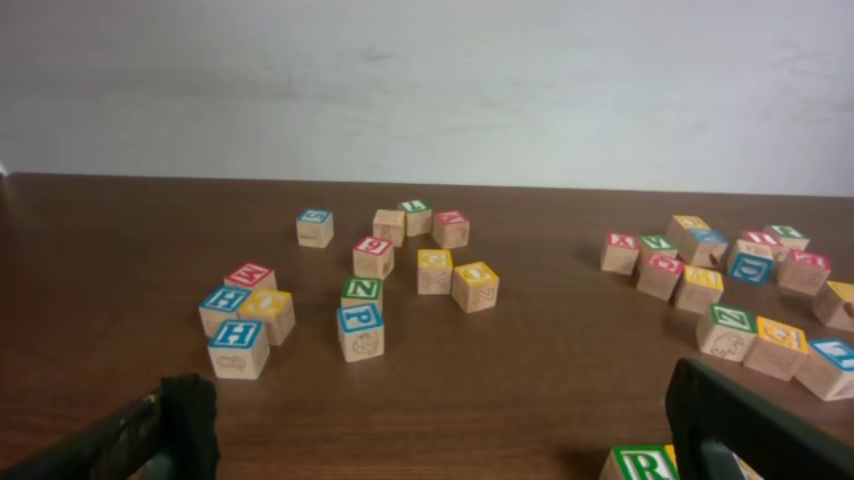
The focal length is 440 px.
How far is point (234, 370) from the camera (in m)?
0.303
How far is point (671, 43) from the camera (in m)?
0.539
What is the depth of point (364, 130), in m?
0.586
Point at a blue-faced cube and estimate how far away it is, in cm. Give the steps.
Position in the image: (238, 348)
Endpoints: (208, 350), (268, 350)
Span in the image = 268 - 208 = 60 px
Real span: about 4.0 cm
Depth = focal length * real span / span in the image = 440 * 4.0 / 60 = 29.3 cm
